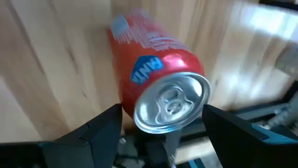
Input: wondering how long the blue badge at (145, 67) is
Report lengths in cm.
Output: 2.0 centimeters.
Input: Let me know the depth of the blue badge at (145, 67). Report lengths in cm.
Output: 8.9 centimeters.
